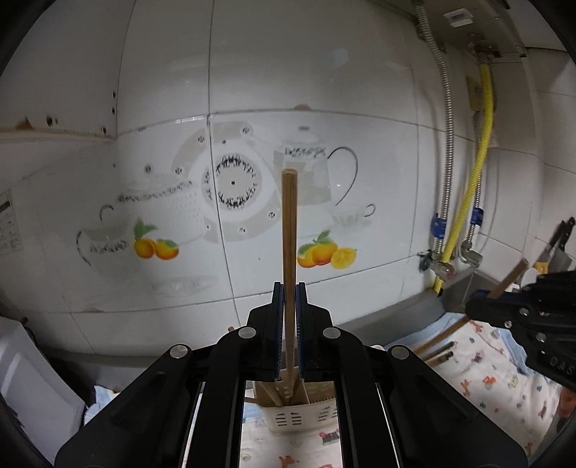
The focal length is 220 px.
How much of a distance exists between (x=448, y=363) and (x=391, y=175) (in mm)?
435

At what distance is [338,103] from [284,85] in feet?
0.26

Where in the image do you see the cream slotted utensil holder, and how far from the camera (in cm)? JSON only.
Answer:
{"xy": [306, 418], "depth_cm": 23.9}

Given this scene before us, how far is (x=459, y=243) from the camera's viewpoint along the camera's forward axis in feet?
1.36

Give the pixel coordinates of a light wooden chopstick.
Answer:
(289, 230)

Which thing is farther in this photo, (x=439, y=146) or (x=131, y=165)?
(x=439, y=146)

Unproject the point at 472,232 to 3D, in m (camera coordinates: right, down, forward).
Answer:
(0.422, -0.002, 0.387)

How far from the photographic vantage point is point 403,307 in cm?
41.1

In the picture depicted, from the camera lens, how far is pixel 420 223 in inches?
14.78

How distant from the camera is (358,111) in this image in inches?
10.76

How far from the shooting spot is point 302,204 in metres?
0.29

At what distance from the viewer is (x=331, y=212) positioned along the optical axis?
1.022ft

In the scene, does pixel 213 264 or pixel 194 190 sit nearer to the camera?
pixel 194 190

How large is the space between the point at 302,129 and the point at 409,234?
0.27m

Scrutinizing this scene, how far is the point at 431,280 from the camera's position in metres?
0.45

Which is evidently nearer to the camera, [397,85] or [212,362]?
[212,362]

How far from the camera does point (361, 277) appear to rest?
369 millimetres

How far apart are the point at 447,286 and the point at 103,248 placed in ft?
2.32

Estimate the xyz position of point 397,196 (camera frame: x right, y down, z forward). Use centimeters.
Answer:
(17.9, -6.1, 33.8)
